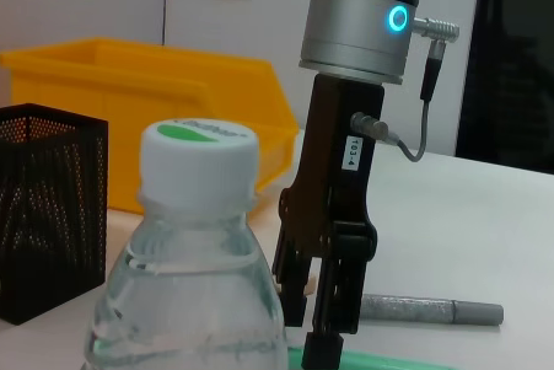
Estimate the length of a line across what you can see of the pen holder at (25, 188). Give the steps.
Physical size ≈ 14.2 cm
Opposite edges: (22, 105), (22, 322)
Apparent size = 322 − 105 = 217 px
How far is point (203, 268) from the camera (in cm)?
20.1
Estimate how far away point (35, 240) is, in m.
0.431
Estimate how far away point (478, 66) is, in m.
1.913
